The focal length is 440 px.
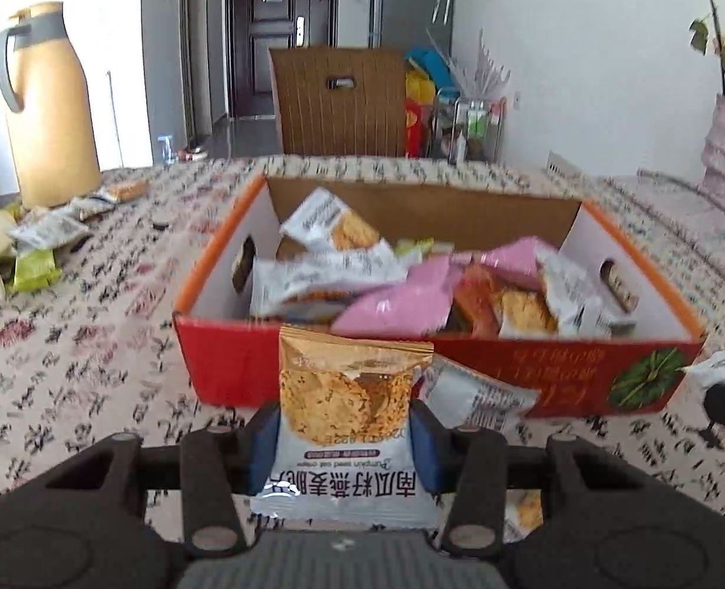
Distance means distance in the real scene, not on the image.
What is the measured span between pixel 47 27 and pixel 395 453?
66.7 cm

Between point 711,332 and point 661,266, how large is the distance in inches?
5.07

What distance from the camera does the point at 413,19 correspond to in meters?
2.556

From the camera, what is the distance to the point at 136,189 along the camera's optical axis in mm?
538

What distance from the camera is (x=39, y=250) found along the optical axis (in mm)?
367

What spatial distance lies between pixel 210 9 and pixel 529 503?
4.372 meters

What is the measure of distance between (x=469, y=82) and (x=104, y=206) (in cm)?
238.8

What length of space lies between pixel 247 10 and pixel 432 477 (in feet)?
15.992

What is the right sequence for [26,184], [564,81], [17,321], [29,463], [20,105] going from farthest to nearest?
[564,81] → [26,184] → [20,105] → [17,321] → [29,463]

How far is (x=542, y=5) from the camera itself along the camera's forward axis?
139.9 centimetres

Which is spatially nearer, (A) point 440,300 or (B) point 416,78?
(A) point 440,300

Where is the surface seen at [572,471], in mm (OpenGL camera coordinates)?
(43, -35, -77)

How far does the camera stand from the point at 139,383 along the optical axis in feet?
0.860

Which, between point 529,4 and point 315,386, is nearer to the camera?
point 315,386

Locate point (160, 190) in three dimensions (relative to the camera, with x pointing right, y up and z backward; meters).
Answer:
(-0.281, 0.146, -0.557)

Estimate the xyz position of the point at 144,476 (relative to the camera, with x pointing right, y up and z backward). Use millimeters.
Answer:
(-49, -41, -84)

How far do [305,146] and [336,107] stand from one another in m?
0.139

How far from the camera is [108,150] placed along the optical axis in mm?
2398

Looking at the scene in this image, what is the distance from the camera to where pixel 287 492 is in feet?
0.411

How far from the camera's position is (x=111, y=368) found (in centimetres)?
27.0

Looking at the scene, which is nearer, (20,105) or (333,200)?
(333,200)

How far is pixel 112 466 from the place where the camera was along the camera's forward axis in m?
0.076

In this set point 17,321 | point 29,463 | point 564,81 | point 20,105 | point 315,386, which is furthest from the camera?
point 564,81
